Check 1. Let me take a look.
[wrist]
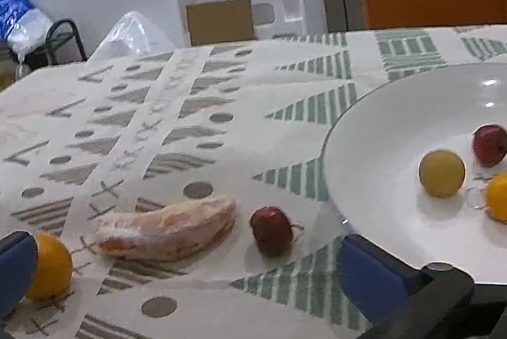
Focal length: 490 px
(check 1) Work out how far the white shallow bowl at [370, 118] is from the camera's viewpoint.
28.9 cm.

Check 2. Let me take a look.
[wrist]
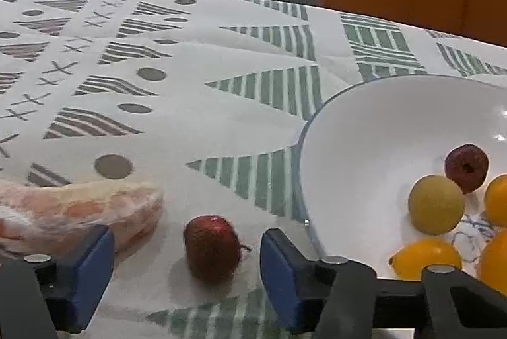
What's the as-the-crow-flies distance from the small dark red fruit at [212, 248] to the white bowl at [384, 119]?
11.9 cm.

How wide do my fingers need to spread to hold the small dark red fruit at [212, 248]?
2.3 cm.

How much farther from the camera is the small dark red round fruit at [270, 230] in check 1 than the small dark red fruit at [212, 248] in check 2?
6.8 cm.

